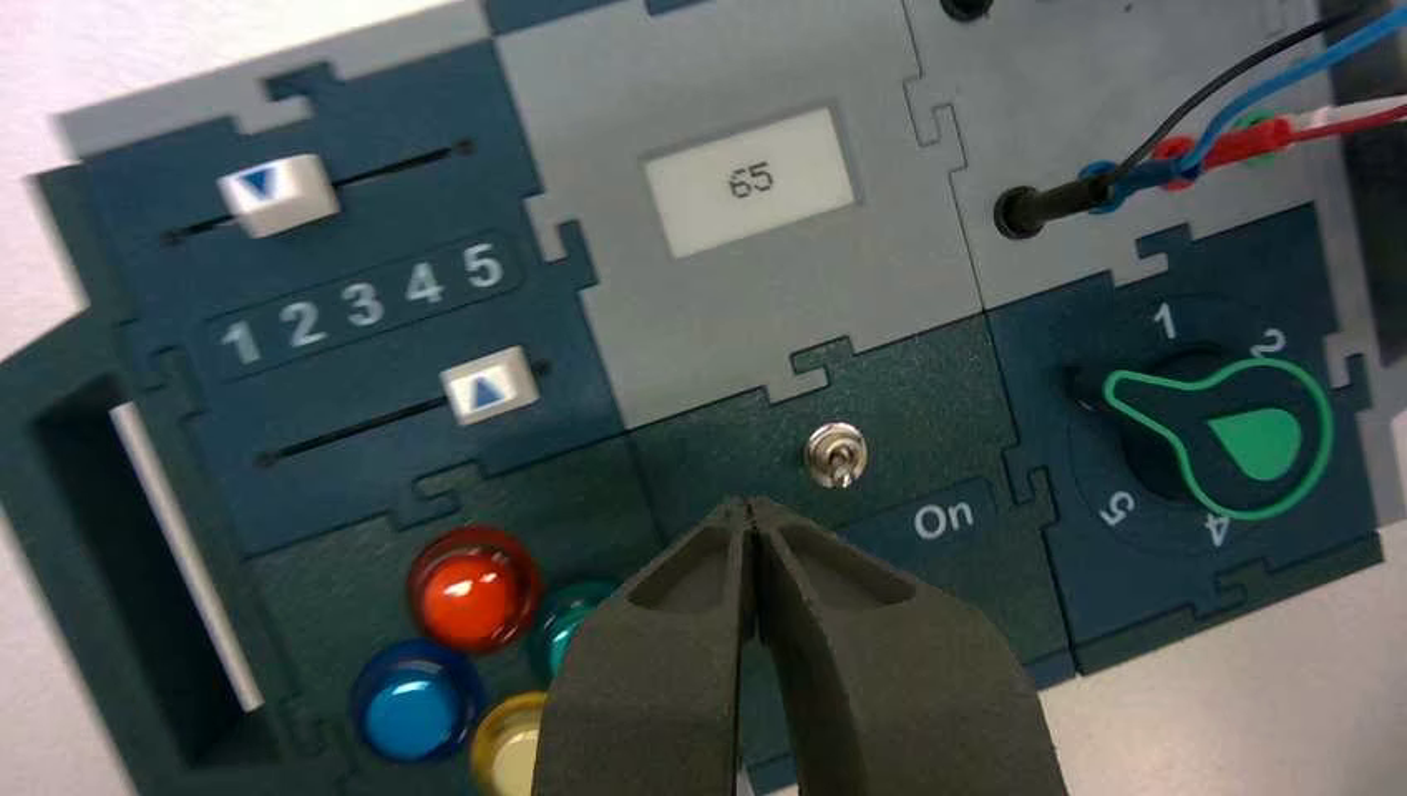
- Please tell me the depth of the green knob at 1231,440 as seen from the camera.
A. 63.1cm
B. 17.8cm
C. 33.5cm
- B.
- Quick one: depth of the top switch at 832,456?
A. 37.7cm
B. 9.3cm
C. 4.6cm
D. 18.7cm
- D.
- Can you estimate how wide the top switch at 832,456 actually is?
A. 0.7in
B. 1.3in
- A.
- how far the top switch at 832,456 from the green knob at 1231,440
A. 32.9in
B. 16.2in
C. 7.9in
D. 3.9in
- D.
